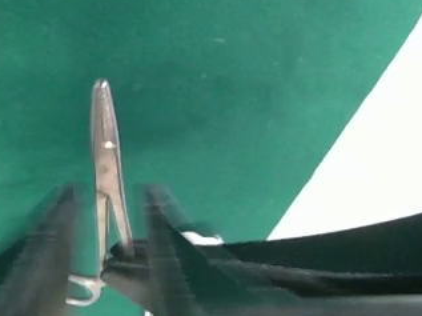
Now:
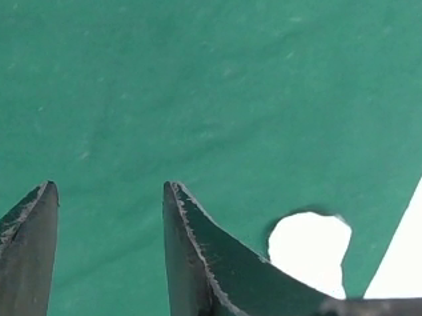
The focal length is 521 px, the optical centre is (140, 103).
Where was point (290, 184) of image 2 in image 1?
[180, 204]
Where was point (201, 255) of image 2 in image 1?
on the gripper
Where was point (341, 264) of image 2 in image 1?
hidden
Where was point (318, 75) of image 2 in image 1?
[229, 99]
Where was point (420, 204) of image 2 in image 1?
[291, 223]
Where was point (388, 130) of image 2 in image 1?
[280, 155]
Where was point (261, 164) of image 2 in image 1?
[155, 184]
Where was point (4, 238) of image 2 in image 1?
on the gripper
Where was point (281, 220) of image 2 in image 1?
hidden
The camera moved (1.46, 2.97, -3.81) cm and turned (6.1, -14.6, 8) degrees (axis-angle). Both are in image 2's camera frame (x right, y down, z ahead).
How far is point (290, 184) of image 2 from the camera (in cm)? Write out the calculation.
Same point in image 1: (180, 204)
Lens distortion: small
With the camera's turn undone = (180, 204) rotated by (-6.1, 14.6, -8) degrees = (342, 254)
Shift in y = 254 - 184 = 70 px
Pixels from centre = 254 - 103 = 151 px
Depth = (focal length * move down - pixels from centre * move ahead) / shift = (521 * 2.97 - 151 * (-3.81)) / 70 = (1547.37 - (-575.31)) / 70 = 2122.68 / 70 = 30.3 cm
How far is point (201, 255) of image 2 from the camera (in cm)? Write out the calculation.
Same point in image 1: it moves with the camera, so can't triangulate
Estimated depth ~ 9.2 cm
